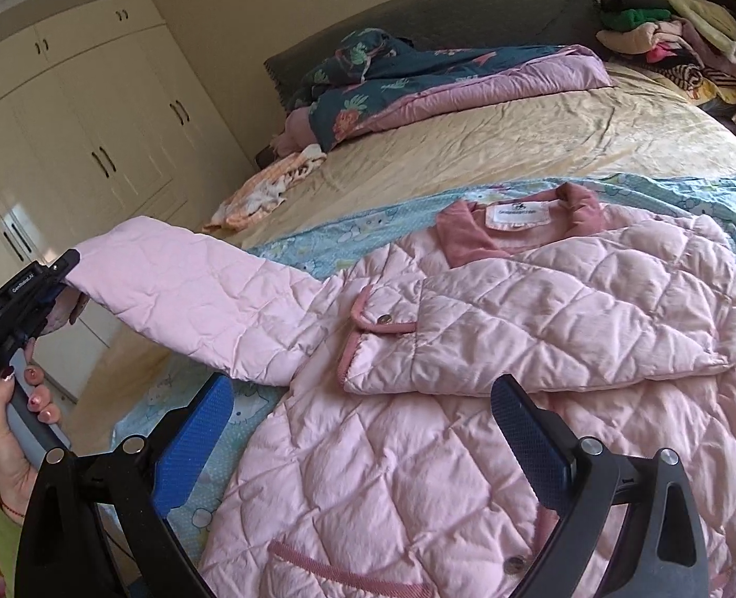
How far does the surface at column 99, row 225 sit from the quilted jacket near column 470, row 416, in feet? Format: JSON

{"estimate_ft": 7.2}

Kindly provide the distance between the surface at column 415, row 71 and the surface at column 216, row 153. Use feet. Format: JSON

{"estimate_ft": 6.2}

Give me the depth of the duvet near column 417, row 85. Use feet. Format: JSON

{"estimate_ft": 3.3}

More than 8 ft between the camera and the surface at column 105, row 337? Format: JSON

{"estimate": false}

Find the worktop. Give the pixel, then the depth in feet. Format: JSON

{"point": null, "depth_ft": null}

